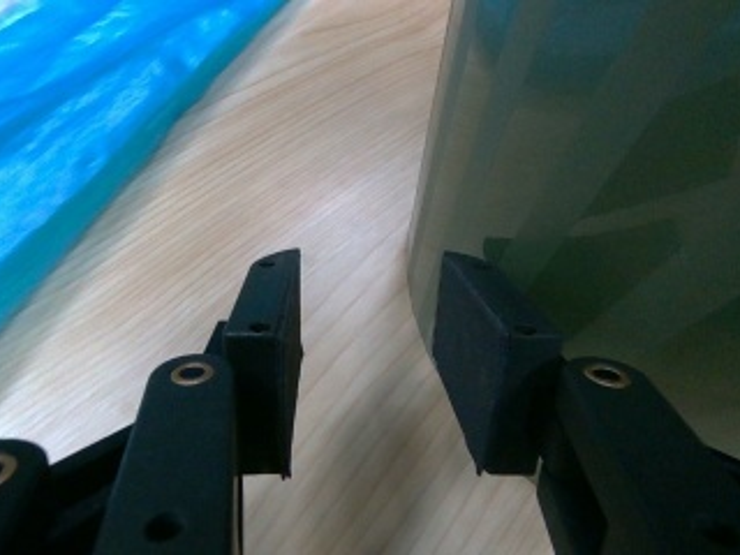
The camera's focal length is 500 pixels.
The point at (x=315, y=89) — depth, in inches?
8.1 inches
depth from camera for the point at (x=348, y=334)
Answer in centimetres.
15.5 centimetres
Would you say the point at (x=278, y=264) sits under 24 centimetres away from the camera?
Yes
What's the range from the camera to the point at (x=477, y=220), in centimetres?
9.6 centimetres
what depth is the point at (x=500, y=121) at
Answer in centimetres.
9.3 centimetres
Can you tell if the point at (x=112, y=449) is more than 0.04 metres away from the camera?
Yes
